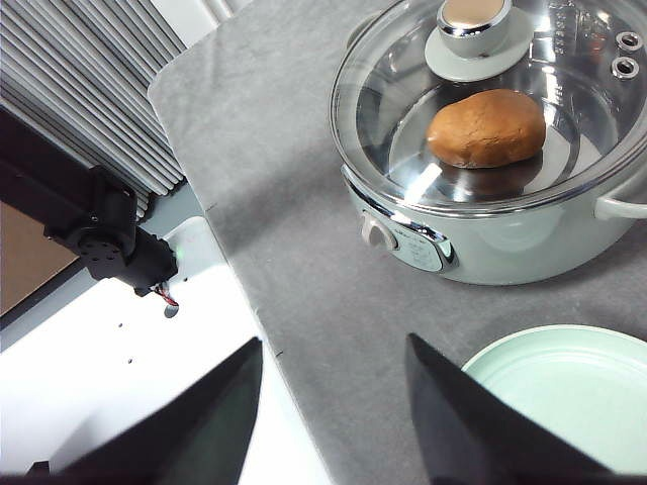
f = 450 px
<question>Determine the additional camera distance of point (34, 343) over point (304, 372).
a) 4 in b) 6 in</question>
<answer>b</answer>
<question>Determine the additional camera distance of point (341, 154) over point (189, 452).
a) 11 in b) 5 in</question>
<answer>a</answer>
<question>Determine the additional camera distance of point (324, 269) over point (539, 37).
a) 4 in b) 8 in</question>
<answer>a</answer>
<question>Is point (309, 244) in excess of 50 in from the lens?
a) Yes b) No</question>
<answer>b</answer>
<question>Please estimate how far point (34, 343) lies from point (539, 37).
a) 13 in b) 7 in c) 4 in d) 26 in</question>
<answer>d</answer>
